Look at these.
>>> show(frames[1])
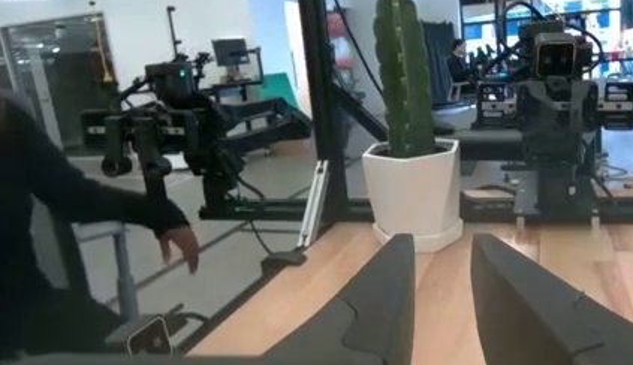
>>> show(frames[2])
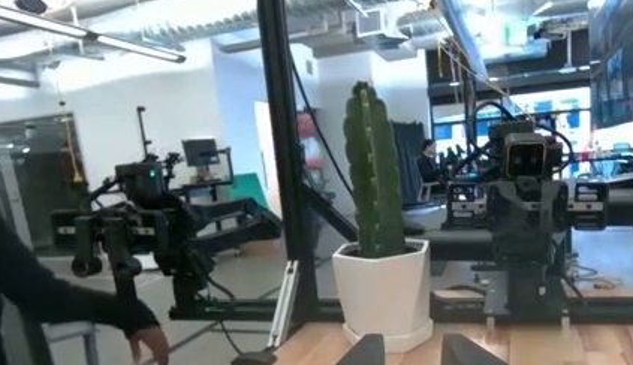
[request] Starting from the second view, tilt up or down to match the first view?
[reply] Down
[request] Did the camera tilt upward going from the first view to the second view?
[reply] Yes
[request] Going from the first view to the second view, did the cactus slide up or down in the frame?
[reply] Down
